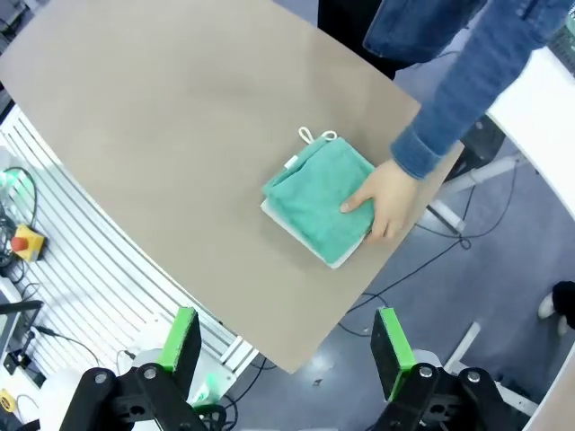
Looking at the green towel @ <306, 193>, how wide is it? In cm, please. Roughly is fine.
17 cm
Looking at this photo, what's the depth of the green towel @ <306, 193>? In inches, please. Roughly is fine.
22 in
